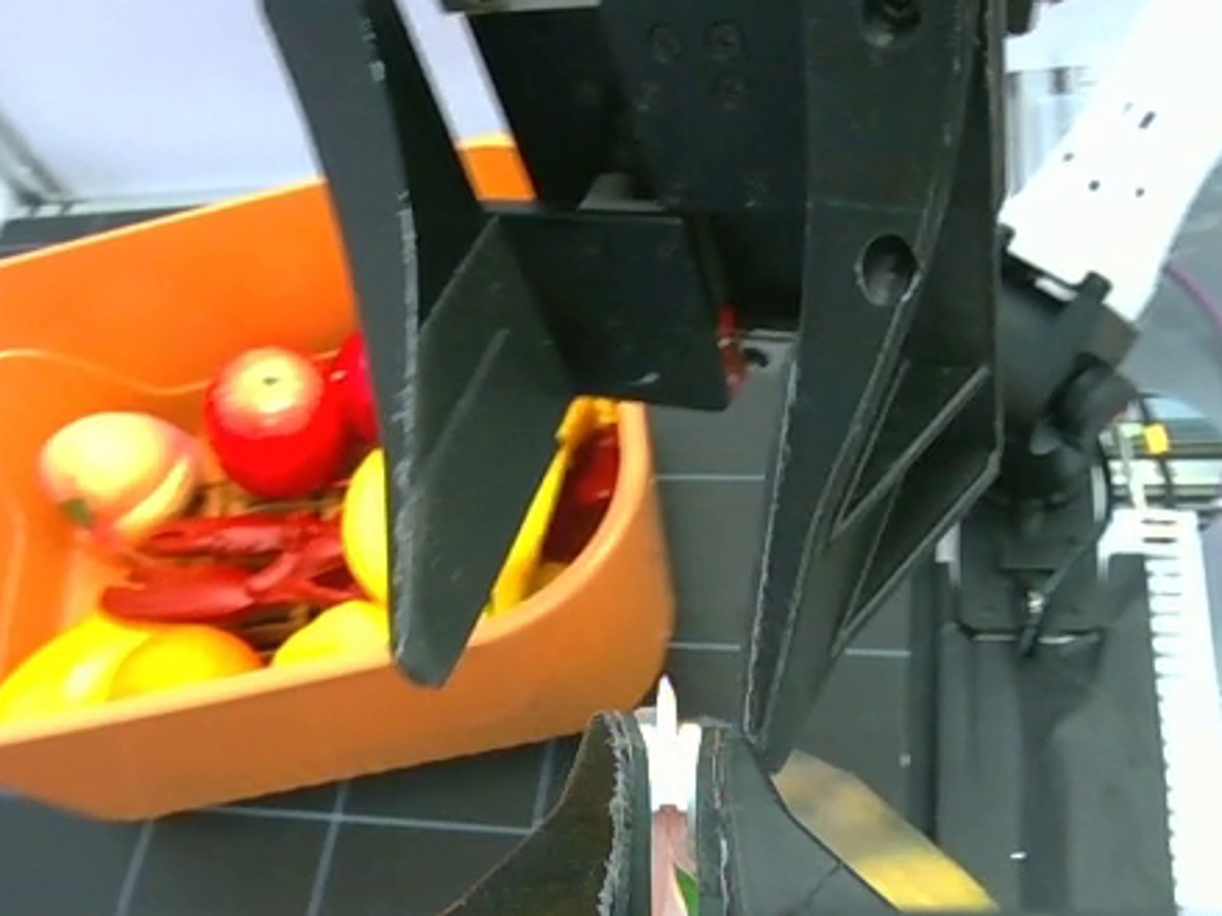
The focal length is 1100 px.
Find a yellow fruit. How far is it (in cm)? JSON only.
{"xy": [187, 655], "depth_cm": 50.6}
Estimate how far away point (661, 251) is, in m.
0.200
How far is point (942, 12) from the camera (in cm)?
13.3
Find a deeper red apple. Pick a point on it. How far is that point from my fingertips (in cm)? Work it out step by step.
Where the fingertips would meet: at (676, 741), depth ≈ 14.9 cm
Deeper red apple: at (274, 427), depth ≈ 57.3 cm
Forward = object depth − fingertip depth = 57.3 − 14.9 = 42.4 cm
Right of the fingertips ≈ -22.1 cm
Down from the fingertips ≈ -11.3 cm
Distance = √(forward² + right² + down²) = √(42.4² + (-22.1)² + (-11.3)²) = 49.1 cm
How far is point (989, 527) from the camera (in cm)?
55.7
